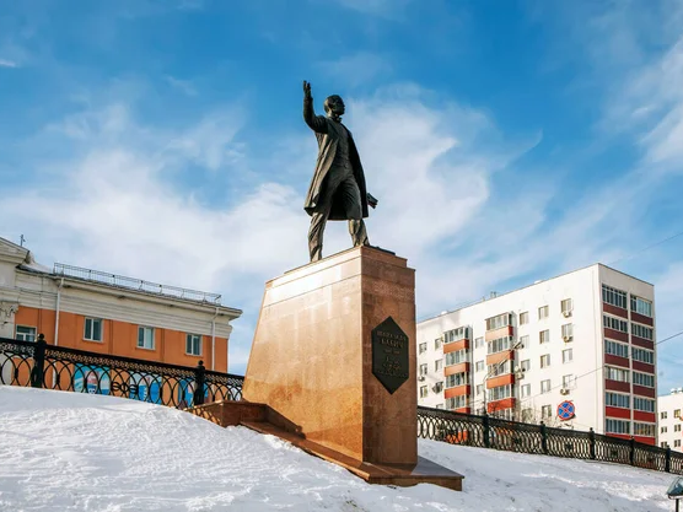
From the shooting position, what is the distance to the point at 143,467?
27.9 ft

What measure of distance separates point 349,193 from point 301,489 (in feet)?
16.8

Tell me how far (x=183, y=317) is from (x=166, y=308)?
1.00 metres

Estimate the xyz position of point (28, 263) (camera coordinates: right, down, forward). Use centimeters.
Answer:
(-1296, 31, 3817)

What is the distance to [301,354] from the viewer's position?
11764 millimetres

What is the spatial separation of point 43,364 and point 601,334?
49.8 m

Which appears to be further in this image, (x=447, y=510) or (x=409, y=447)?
(x=409, y=447)

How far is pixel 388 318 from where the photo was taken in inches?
442

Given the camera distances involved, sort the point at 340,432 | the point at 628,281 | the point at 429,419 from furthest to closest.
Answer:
the point at 628,281 → the point at 429,419 → the point at 340,432

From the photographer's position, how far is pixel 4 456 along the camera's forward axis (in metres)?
8.18

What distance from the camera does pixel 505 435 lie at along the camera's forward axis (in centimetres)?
2059

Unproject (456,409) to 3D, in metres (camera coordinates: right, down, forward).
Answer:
(8.46, 11.32, 67.97)

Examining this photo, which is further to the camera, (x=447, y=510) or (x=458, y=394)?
(x=458, y=394)

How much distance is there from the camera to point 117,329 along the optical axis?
130 feet

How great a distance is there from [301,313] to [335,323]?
31.9 inches

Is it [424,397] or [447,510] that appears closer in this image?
[447,510]

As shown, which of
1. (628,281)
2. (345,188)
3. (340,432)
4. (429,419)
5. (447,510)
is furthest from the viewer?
(628,281)

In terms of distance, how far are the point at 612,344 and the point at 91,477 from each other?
180 feet

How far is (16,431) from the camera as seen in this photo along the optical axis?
914cm

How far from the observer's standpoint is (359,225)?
40.7ft

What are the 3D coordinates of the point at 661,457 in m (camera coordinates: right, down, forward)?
(9.41, 5.92, 27.15)

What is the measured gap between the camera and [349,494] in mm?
8664

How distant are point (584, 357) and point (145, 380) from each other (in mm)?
48678
